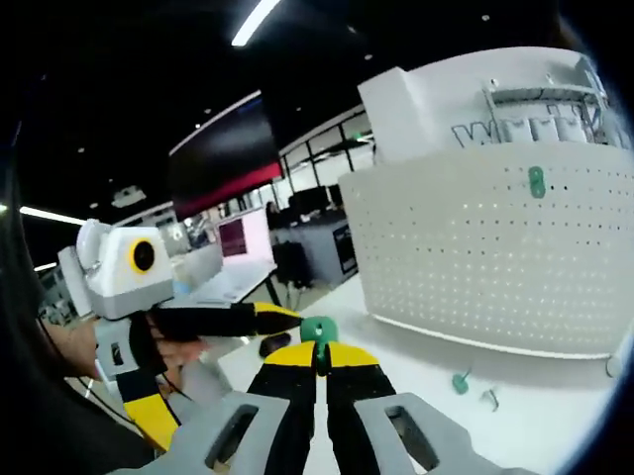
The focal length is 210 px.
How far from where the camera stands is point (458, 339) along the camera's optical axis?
0.339 meters

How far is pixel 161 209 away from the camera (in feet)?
13.556

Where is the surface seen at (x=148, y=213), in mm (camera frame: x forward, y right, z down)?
(3937, -4365, -805)

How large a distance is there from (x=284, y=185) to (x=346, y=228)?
3509 millimetres

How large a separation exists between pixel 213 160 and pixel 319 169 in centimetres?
414.8

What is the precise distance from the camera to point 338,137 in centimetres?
384.8

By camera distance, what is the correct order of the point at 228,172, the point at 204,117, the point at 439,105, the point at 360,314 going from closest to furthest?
1. the point at 360,314
2. the point at 228,172
3. the point at 439,105
4. the point at 204,117

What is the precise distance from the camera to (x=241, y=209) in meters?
0.860

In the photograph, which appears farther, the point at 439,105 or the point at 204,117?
the point at 204,117

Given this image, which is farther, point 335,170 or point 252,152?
point 335,170

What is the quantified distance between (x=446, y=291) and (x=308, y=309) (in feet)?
1.438

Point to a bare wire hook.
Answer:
[494, 399]

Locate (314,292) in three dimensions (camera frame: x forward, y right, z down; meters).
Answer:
(2.686, -0.083, 0.617)

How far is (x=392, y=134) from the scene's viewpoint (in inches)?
92.95

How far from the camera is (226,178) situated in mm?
682

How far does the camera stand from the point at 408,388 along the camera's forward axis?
0.933 feet

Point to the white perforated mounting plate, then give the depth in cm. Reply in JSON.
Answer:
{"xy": [494, 257], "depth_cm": 25.0}

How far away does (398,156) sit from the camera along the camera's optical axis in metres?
2.432

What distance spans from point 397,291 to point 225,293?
1.859 ft
